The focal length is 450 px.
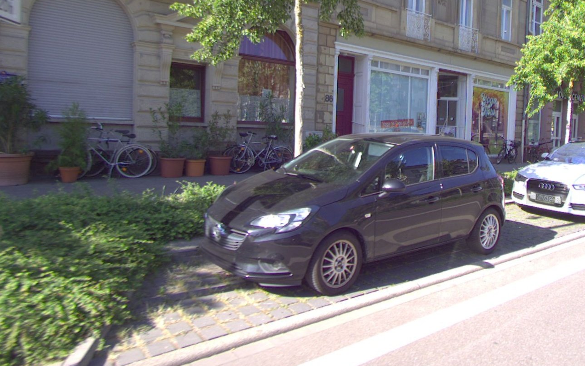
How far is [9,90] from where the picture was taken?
26.9 ft

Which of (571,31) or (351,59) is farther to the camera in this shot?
(351,59)

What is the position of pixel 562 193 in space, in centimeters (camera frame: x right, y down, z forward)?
(483, 20, 764)

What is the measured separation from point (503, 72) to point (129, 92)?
49.9 feet

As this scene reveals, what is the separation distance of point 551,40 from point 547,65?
0.80m

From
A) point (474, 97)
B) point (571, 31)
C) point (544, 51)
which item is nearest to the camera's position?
point (571, 31)

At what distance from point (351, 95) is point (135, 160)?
7440mm

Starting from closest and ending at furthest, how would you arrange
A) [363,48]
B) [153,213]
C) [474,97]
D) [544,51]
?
1. [153,213]
2. [544,51]
3. [363,48]
4. [474,97]

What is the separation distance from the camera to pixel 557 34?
12.3 meters

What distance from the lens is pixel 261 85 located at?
13027 millimetres

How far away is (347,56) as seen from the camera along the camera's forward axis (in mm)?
14558

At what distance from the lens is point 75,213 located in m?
5.17

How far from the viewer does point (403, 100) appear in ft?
51.3

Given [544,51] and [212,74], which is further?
[544,51]

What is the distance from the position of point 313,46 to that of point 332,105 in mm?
1798

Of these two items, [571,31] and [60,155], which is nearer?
[60,155]

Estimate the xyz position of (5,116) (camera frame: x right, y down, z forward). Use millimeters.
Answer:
(-5108, -1177, 8661)

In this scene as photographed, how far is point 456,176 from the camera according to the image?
515 cm

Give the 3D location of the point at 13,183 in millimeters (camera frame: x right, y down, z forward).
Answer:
(-4972, -28, 8772)

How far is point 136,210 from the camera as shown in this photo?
5652 millimetres

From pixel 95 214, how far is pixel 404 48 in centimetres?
1216

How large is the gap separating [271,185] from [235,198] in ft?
1.26

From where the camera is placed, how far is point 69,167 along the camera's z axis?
9.16m
